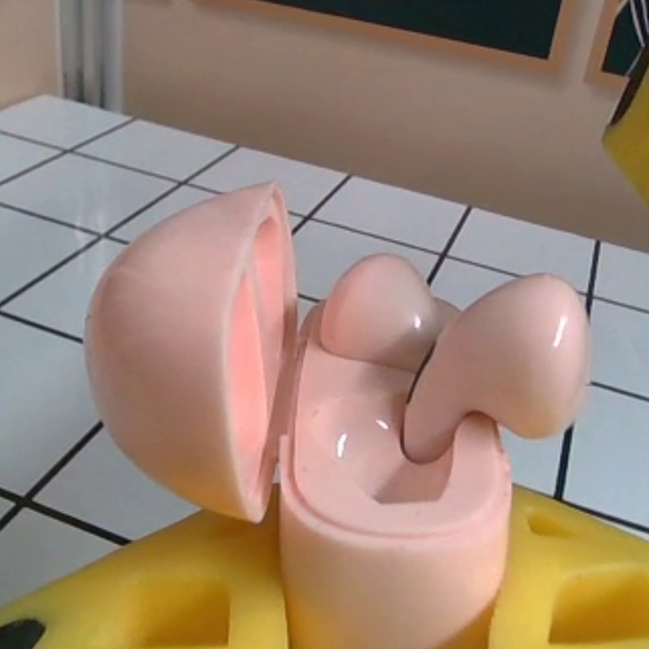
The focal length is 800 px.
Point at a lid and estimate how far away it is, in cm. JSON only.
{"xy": [193, 320], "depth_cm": 6.8}
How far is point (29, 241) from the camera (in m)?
0.487
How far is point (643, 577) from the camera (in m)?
0.072
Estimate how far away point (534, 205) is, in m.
0.674
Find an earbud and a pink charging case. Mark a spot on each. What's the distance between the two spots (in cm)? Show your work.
Earbud: pixel (512, 360), depth ≈ 7.5 cm
Pink charging case: pixel (215, 393), depth ≈ 6.7 cm
Gap in the image plane ≈ 2.6 cm
Depth gap = 7.5 - 6.7 = 0.8 cm
Total distance = √(gap in the image plane² + depth gap²) = √(2.6² + 0.8²) = 2.7 cm
